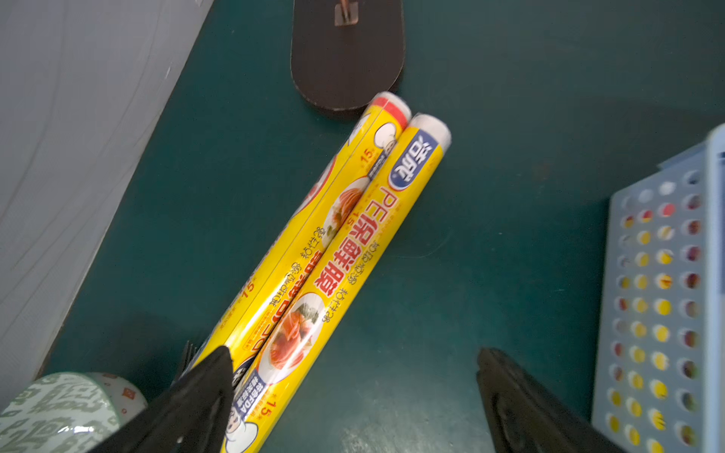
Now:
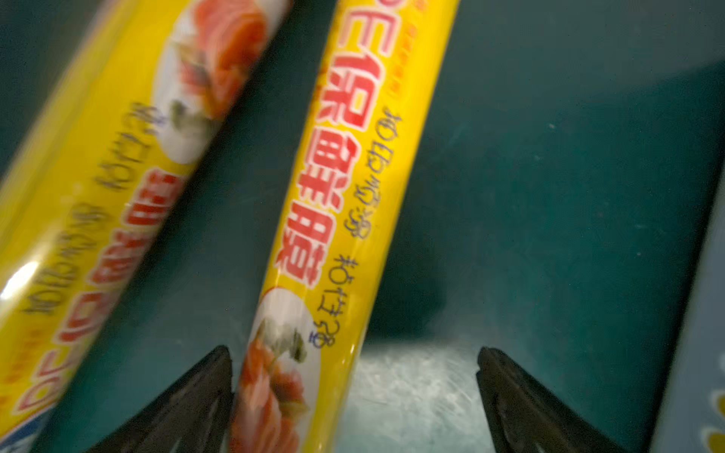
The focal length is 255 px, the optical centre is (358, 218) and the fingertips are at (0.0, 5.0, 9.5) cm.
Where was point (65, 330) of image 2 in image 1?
[275, 315]
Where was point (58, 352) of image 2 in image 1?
[269, 325]
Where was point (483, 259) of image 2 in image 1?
[466, 303]
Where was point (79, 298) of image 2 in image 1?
[283, 301]
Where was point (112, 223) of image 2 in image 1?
[300, 271]
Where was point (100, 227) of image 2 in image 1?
[297, 272]
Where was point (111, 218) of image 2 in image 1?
[301, 269]
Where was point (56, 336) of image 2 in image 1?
[272, 317]
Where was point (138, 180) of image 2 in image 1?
[312, 254]
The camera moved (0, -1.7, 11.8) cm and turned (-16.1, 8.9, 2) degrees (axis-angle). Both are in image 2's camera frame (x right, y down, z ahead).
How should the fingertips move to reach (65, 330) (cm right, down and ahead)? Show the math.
In image 1: (275, 315)
Lens distortion: small
With the camera's turn undone = (275, 315) rotated by (16.1, -8.9, -2) degrees = (238, 246)
Disparity in x = 238 - 65 = 173 px
Pixels from centre = 238 - 358 = -120 px
Depth = (focal length * move right - pixels from centre * move ahead) / disparity = (255 * 0 - (-120) * 11.8) / 173 = (0 - (-1416)) / 173 = 1416 / 173 = 8.2 cm
Right of the camera: about -9.5 cm
Down from the camera: about 3.4 cm
From the fingertips = (right, down, depth) - fingertips = (-9.5, 3.4, 8.2) - (0.0, 5.0, 9.5) = (-9.5, -1.6, -1.3) cm
Between the fingers? no
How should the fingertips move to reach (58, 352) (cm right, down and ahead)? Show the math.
In image 1: (269, 325)
Lens distortion: small
With the camera's turn undone = (269, 325) rotated by (16.1, -8.9, -2) degrees = (233, 255)
Disparity in x = 233 - 58 = 175 px
Pixels from centre = 233 - 358 = -125 px
Depth = (focal length * move right - pixels from centre * move ahead) / disparity = (255 * 0 - (-125) * 11.8) / 175 = (0 - (-1475)) / 175 = 1475 / 175 = 8.4 cm
Right of the camera: about -9.9 cm
Down from the camera: about 4.2 cm
From the fingertips = (right, down, depth) - fingertips = (-9.9, 4.2, 8.4) - (0.0, 5.0, 9.5) = (-9.9, -0.8, -1.1) cm
Between the fingers? no
